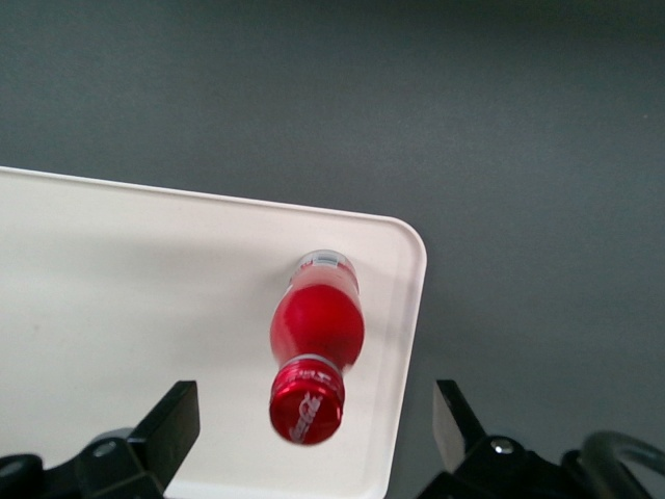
Prompt: How far should I advance the hand so its fingertips are level with the tray near (125, 270)? (in centimeters) Roughly is fine.
Response: 17

Prompt: How far are the tips of the gripper jaws from the bottle near (314, 331)? (in centimeters) Roughly is fine.
Response: 3

Prompt: Up or down in the image to point at the tray near (125, 270)?
Response: up

Prompt: In this wrist-cam shot, is the tray near (125, 270) right of the fingers?
Response: No.

